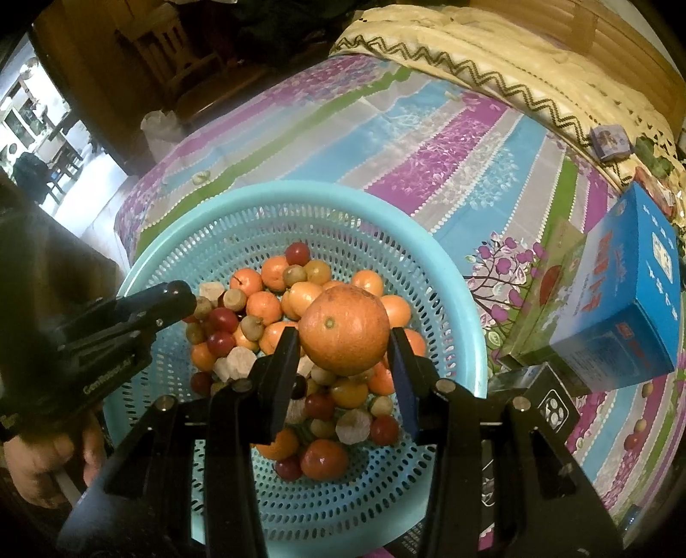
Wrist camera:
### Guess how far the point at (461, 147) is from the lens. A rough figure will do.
approx. 0.39 metres

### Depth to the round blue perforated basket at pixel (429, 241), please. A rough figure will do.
approx. 0.21 metres

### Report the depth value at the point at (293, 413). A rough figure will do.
approx. 0.23 metres

